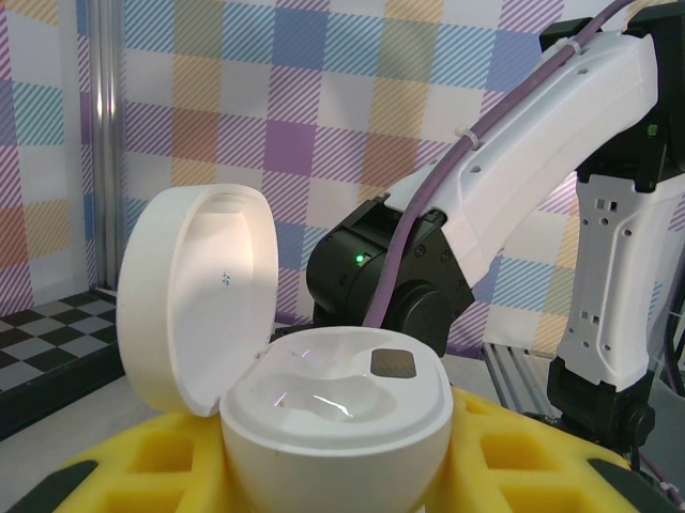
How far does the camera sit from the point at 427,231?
20.3cm

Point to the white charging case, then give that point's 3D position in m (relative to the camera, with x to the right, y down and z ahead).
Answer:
(332, 428), at (-0.001, 0.023, 0.056)

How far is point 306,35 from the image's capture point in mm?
683

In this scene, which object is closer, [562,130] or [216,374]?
[216,374]

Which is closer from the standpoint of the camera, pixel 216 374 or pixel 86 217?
pixel 216 374

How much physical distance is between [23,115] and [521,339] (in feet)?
2.895

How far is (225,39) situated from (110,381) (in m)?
0.563

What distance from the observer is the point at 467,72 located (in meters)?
0.664

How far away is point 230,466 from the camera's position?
6.3 centimetres

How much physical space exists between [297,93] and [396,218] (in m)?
0.554

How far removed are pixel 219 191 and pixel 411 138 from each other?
670 mm

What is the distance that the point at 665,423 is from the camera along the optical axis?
0.587m

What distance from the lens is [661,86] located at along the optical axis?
0.848ft

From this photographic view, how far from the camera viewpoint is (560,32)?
0.282m

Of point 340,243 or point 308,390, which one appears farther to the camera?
point 340,243

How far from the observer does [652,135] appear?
283 millimetres

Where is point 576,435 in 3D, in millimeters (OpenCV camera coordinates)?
(244, 181, 424)

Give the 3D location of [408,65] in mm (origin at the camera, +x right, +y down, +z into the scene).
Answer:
(116, -310, 674)
